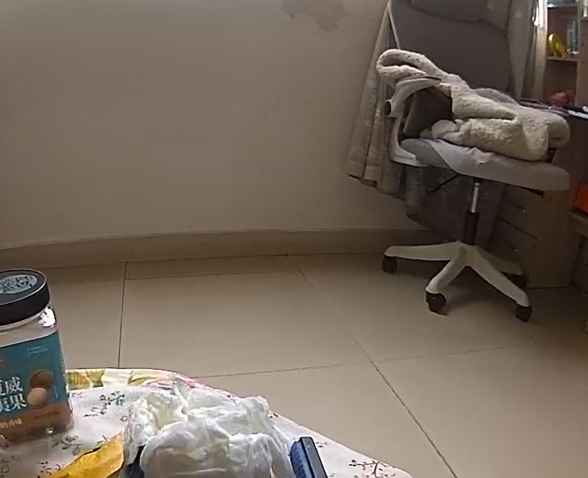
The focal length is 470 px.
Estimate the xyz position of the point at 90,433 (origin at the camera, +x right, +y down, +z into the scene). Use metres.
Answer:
(-0.203, 0.191, 0.412)

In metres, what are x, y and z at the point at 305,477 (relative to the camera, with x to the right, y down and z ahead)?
(0.004, 0.052, 0.094)

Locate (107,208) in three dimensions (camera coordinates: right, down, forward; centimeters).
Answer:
(-63.3, -12.2, 154.6)

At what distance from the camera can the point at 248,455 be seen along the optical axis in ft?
0.313

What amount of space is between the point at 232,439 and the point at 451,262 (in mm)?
1519

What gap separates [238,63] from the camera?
1544 mm

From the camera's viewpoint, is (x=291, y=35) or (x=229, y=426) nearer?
(x=229, y=426)

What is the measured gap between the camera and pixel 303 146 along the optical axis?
168.9 cm

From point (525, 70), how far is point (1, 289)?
189.8 centimetres

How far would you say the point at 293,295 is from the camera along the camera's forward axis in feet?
4.713

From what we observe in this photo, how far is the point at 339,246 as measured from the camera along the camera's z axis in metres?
1.828

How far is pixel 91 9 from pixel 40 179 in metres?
0.609

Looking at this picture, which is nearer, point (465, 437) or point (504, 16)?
point (465, 437)

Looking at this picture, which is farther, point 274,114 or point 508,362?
point 274,114

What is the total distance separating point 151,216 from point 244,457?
62.67 inches

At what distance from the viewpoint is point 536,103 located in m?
1.573

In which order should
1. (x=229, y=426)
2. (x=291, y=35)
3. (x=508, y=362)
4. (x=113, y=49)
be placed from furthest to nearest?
(x=291, y=35) → (x=113, y=49) → (x=508, y=362) → (x=229, y=426)

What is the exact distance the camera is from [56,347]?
39.5 centimetres

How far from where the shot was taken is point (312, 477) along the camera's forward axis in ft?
0.310

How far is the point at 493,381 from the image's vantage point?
1.058m

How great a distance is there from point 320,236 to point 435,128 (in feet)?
2.031

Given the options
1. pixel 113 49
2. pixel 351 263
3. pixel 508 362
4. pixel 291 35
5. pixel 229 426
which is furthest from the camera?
pixel 351 263

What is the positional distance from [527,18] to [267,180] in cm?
125.4
